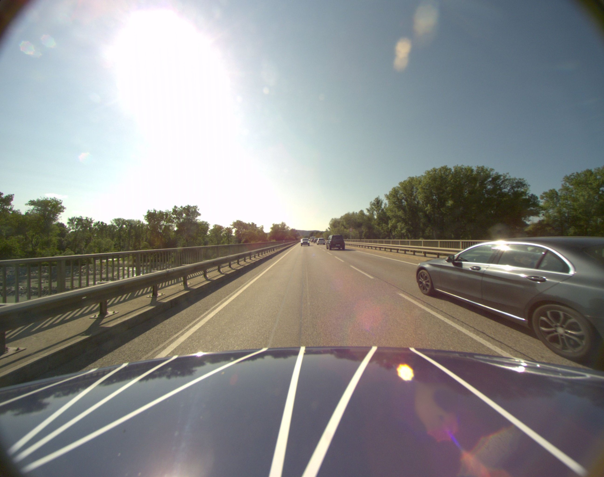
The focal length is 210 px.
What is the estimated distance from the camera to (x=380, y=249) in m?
21.3

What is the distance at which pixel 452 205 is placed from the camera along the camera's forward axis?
74379mm

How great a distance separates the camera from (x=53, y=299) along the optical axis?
4106 millimetres

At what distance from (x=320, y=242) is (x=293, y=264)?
38108 mm

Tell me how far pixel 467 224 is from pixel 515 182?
21.3 metres

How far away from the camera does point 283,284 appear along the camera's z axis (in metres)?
7.85

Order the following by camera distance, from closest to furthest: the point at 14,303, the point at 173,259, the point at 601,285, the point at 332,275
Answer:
the point at 601,285 < the point at 14,303 < the point at 173,259 < the point at 332,275

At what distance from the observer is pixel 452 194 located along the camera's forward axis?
75323 millimetres

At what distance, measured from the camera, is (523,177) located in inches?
2922

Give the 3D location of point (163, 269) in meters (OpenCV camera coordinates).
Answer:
(-4.79, 0.99, 7.27)

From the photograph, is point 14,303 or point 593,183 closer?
point 14,303

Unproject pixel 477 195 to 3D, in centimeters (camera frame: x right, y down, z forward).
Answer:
(5892, -1534, 7183)

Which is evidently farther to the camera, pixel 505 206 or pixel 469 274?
pixel 505 206

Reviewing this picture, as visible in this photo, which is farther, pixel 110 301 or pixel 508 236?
pixel 508 236

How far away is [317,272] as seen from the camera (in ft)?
33.1

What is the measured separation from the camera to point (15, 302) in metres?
3.61

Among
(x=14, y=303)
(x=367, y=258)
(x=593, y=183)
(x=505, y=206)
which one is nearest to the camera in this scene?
(x=14, y=303)

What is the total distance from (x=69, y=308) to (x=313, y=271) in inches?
329

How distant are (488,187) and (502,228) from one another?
59.4 ft

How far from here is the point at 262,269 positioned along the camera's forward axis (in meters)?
12.0

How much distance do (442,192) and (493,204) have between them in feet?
51.8

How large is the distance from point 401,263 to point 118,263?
12569 mm

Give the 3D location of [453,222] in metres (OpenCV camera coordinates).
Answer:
(51.95, -6.52, 73.50)
